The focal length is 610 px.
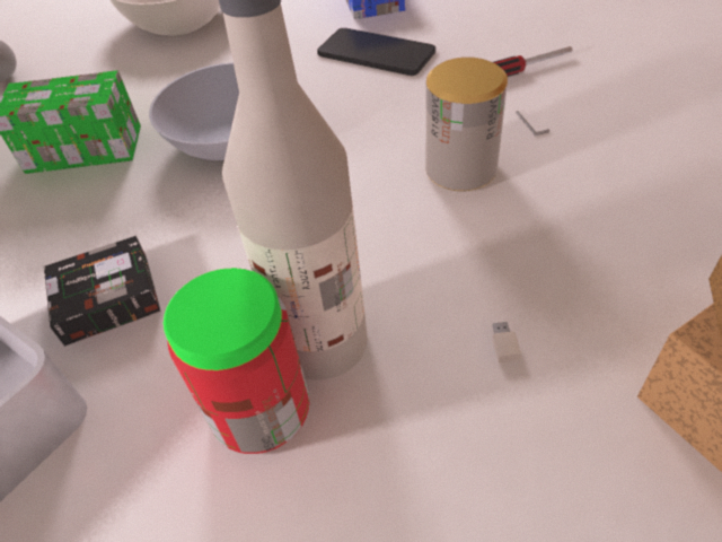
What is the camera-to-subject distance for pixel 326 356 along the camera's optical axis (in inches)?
18.08

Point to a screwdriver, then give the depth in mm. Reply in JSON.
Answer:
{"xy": [521, 63], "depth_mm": 735}

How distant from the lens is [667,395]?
42.2 cm

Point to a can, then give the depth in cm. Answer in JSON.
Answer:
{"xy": [464, 122], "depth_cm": 55.0}

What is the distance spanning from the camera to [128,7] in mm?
811

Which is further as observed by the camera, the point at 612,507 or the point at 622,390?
the point at 622,390

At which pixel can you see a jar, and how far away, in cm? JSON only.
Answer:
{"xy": [238, 358], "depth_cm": 35.6}

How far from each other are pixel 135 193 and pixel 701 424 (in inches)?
22.02

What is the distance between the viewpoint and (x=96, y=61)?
33.41 inches

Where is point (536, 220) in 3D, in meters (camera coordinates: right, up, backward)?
(0.167, 0.048, -0.581)

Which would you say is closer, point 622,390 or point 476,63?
point 622,390

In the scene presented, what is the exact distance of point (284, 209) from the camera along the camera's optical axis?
346 mm

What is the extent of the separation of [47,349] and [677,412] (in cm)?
49.8

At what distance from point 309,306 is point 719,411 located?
27.1cm

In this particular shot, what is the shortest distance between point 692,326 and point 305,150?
27.2 centimetres

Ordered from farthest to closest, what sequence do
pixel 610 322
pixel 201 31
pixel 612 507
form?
1. pixel 201 31
2. pixel 610 322
3. pixel 612 507

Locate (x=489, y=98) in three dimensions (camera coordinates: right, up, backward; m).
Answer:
(0.113, 0.151, -0.536)

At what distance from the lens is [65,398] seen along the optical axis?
17.72 inches

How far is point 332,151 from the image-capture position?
350mm

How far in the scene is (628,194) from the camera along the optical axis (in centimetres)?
59.5

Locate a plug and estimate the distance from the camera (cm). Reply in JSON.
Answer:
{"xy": [505, 343], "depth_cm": 48.1}
